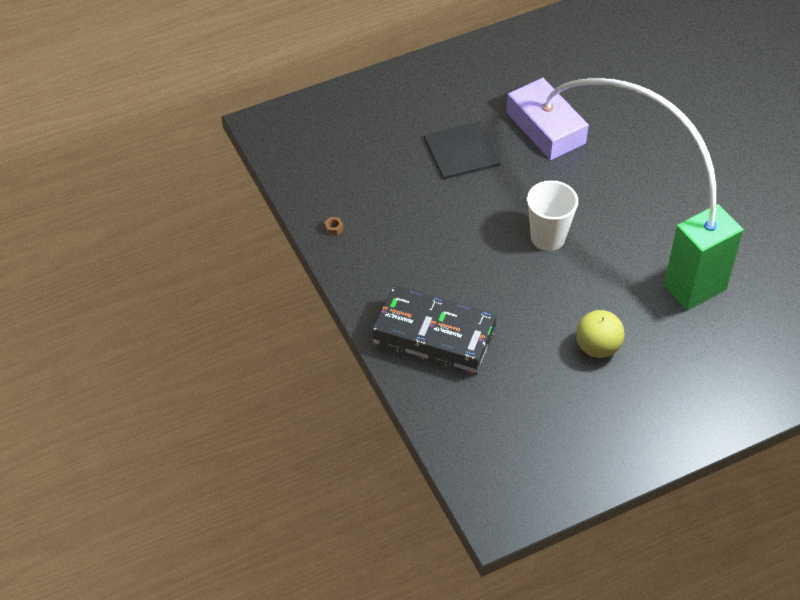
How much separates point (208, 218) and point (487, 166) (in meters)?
1.000

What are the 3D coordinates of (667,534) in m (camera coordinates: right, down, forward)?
(0.493, 0.432, 2.800)

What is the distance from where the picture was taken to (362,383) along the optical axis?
3002mm

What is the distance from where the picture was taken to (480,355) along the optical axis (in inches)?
85.33

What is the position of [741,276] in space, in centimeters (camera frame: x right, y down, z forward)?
(51.7, -3.6, 230.0)

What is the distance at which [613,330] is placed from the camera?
2.165 metres

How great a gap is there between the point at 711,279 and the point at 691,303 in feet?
0.157

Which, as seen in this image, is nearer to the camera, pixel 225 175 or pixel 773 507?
pixel 773 507

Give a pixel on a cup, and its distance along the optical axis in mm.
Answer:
(551, 213), 2340 mm

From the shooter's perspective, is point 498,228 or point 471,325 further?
point 498,228

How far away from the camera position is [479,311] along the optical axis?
87.01 inches

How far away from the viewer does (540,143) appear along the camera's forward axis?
2.446m

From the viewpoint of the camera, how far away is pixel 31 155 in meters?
3.370

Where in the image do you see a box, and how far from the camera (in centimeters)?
[434, 329], 219.0 centimeters

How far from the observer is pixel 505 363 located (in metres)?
2.202

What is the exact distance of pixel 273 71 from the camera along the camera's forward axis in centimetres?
353.1

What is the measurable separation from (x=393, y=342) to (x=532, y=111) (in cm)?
49.2

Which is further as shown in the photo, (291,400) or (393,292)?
(291,400)

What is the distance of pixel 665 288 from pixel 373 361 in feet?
1.503
